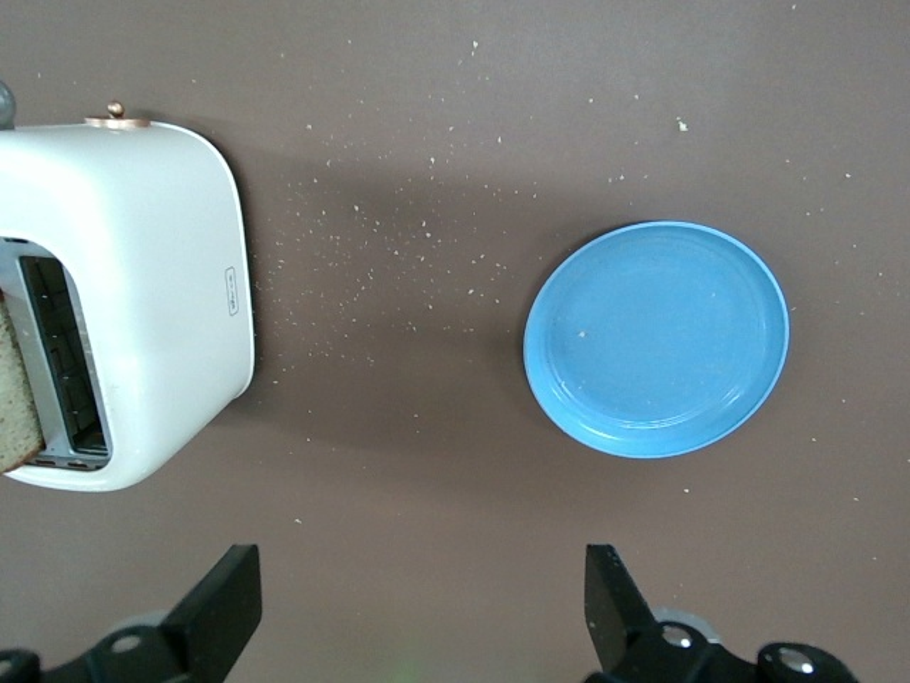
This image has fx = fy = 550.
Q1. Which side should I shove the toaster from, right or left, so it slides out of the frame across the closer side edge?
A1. right

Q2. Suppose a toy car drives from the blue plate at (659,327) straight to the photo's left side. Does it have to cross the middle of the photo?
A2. yes

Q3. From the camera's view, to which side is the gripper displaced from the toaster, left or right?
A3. right

